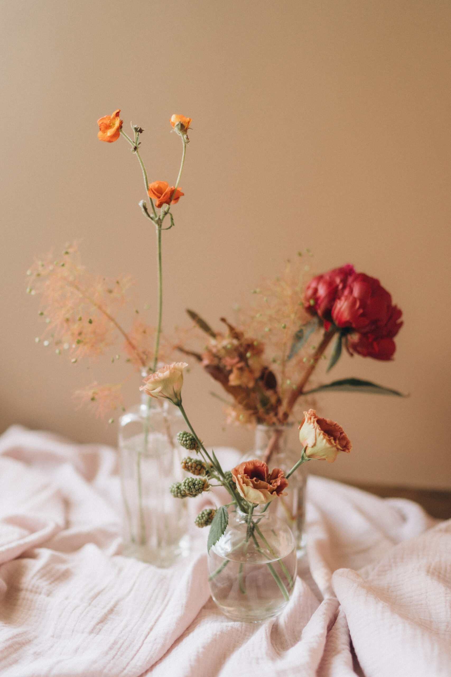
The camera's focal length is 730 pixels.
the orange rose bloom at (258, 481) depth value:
22in.
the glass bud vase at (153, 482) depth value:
30in.
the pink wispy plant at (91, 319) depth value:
27in.
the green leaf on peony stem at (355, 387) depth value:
29in.
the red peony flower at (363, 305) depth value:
26in.
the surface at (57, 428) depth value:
40in.
